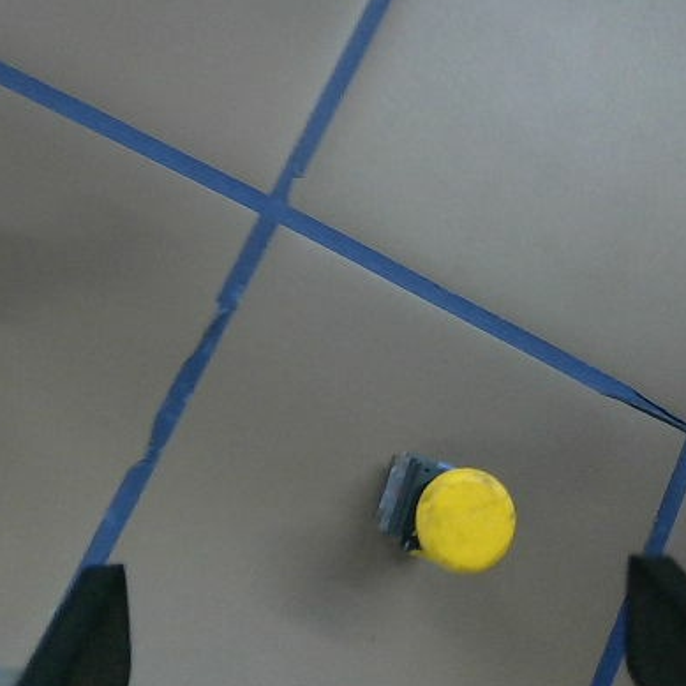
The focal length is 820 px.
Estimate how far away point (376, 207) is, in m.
0.392
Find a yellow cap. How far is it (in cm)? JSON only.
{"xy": [466, 510], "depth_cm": 30.3}
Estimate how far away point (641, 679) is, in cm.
13.9
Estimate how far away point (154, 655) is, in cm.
35.2
